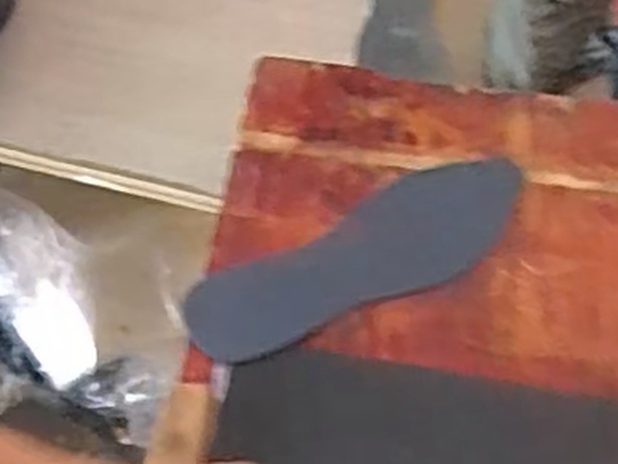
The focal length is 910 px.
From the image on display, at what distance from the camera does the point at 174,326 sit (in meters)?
1.27

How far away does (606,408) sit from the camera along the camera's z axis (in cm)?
66.7

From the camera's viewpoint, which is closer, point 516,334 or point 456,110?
point 516,334

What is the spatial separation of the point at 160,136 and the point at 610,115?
0.46 m

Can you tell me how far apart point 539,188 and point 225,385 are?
32.4 centimetres

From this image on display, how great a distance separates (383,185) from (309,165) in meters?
0.07

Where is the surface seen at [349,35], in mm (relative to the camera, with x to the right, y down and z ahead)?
(48, -235, 1087)

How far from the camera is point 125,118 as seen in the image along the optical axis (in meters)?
1.00

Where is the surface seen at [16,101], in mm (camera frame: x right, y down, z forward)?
(-328, -147, 1003)

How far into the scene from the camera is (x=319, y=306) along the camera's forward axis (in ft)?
2.38

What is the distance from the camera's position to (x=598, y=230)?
2.535 feet

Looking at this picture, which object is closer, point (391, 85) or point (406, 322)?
point (406, 322)

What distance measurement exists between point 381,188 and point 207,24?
436 mm

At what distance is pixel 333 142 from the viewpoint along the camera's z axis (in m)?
0.82

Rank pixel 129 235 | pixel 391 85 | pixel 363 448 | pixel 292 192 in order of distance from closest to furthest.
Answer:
pixel 363 448 → pixel 292 192 → pixel 391 85 → pixel 129 235

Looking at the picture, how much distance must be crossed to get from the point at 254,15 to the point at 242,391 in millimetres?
598

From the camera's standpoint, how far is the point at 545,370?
2.257 feet

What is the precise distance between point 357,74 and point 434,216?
0.18m

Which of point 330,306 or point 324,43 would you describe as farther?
point 324,43

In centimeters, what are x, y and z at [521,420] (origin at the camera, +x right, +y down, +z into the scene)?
(15.5, 13.7, 67.2)

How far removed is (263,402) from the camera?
670 millimetres

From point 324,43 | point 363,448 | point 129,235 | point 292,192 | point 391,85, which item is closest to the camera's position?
point 363,448

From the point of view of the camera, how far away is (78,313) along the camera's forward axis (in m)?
1.27
